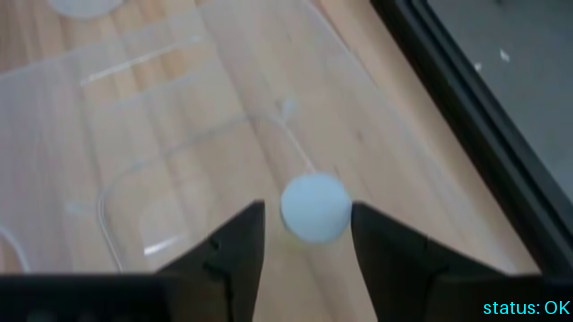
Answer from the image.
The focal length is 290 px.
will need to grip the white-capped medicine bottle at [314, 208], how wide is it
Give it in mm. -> About 25 mm.
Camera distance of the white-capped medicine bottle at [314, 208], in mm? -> 106 mm from the camera.
